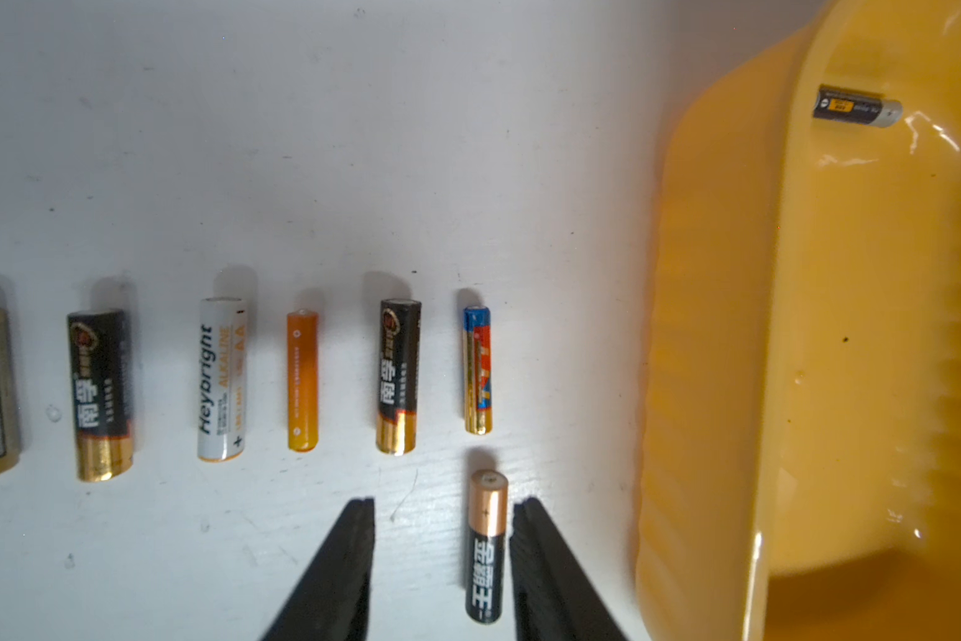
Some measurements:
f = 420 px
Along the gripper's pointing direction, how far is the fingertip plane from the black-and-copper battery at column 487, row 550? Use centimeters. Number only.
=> 3.0
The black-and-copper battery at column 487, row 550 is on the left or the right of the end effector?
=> right
